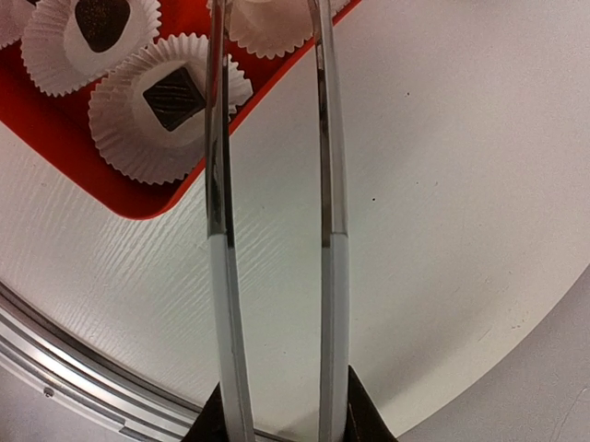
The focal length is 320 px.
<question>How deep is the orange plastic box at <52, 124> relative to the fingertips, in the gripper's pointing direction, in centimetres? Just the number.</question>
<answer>7.6</answer>
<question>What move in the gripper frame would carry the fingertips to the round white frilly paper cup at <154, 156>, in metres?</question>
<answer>0.069 to the left, 0.050 up and 0.094 forward</answer>
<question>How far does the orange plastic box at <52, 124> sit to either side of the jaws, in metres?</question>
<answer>0.119 to the left</answer>
